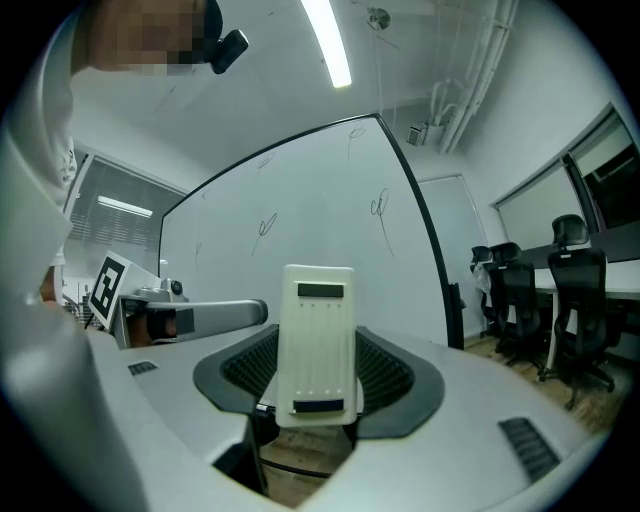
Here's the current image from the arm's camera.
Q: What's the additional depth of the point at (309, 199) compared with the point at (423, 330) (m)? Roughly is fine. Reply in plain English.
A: 0.11 meters.
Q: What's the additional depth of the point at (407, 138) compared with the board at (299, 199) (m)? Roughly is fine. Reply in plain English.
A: 1.61 meters.
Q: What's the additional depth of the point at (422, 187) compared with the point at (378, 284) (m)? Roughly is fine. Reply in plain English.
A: 1.61 meters.
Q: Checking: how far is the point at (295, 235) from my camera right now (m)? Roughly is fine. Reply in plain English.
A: I'd estimate 0.40 meters.
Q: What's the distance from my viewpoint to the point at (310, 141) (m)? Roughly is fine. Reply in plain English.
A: Its depth is about 0.43 meters.
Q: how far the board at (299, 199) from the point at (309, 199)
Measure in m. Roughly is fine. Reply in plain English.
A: roughly 0.03 meters
